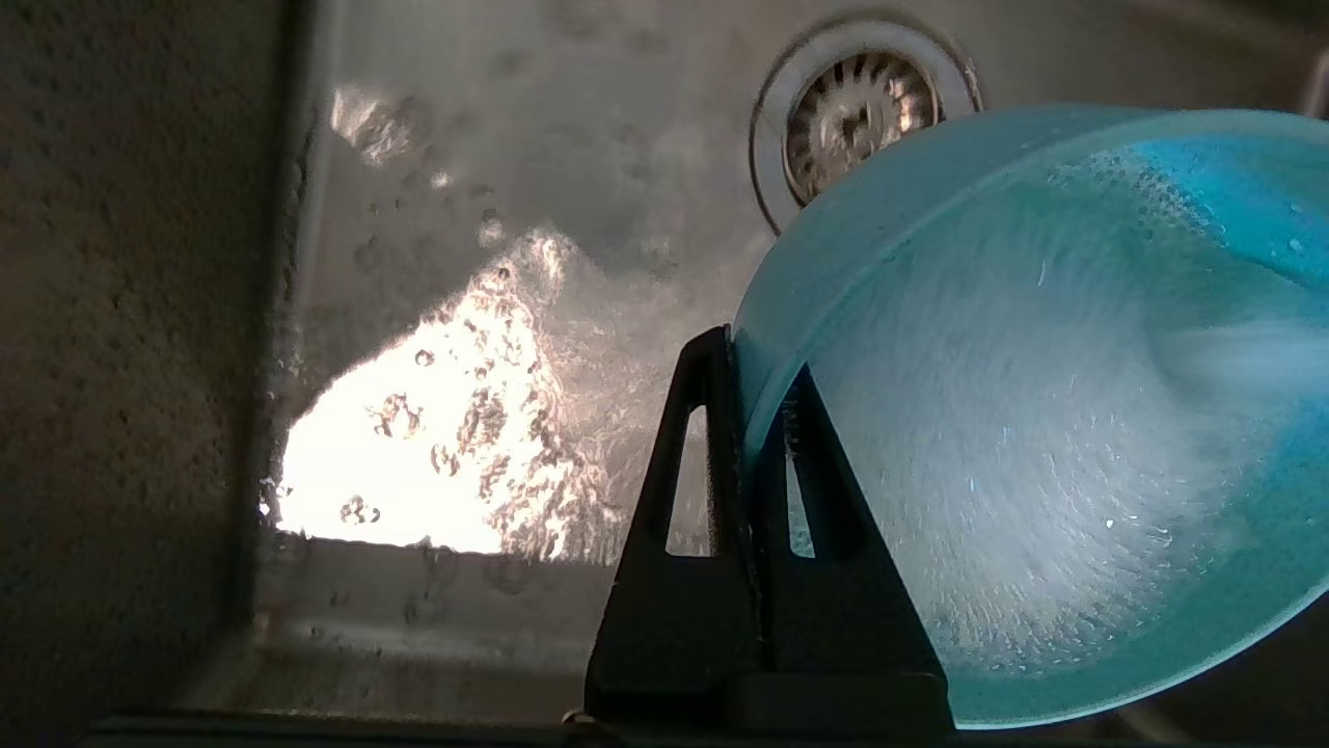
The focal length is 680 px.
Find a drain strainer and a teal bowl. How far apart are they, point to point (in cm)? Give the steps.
Drain strainer: at (865, 84), depth ≈ 29.7 cm
Teal bowl: at (1063, 226), depth ≈ 13.1 cm
Difference in the image plane ≈ 10.1 cm
Depth difference = 29.7 - 13.1 = 16.6 cm
Total distance = sqrt(difference in the image plane^2 + depth difference^2) = sqrt(10.1^2 + 16.6^2) = 19.4 cm
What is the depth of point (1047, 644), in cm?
13.4
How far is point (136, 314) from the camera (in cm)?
17.6
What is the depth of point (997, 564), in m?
0.144
